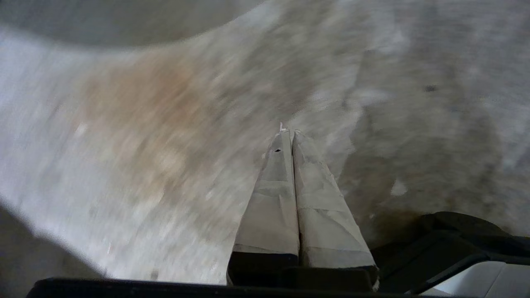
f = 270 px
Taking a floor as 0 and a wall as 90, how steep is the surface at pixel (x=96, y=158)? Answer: 0 deg
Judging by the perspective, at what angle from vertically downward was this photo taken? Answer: 9 deg
